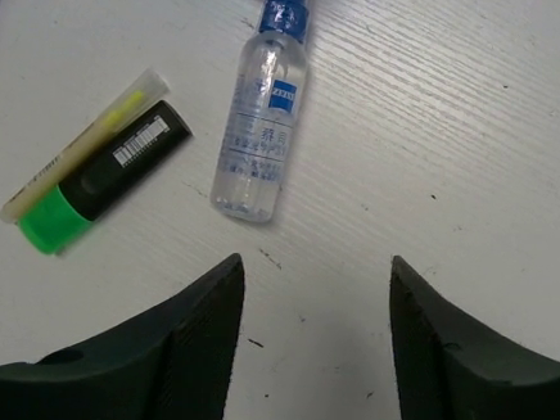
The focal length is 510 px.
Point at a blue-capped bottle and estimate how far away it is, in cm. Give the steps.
Location: (261, 126)
Edge pixels: (236, 77), (304, 93)
Size in pixels = √((304 − 236)² + (93 − 77)²) = 70 px
Actual size ≈ 3.3 cm
Depth = focal length × actual size ÷ size in pixels = 510 × 3.3 ÷ 70 = 24.0 cm
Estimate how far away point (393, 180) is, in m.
0.26
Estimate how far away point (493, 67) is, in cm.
25.6
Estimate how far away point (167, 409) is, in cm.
8.2
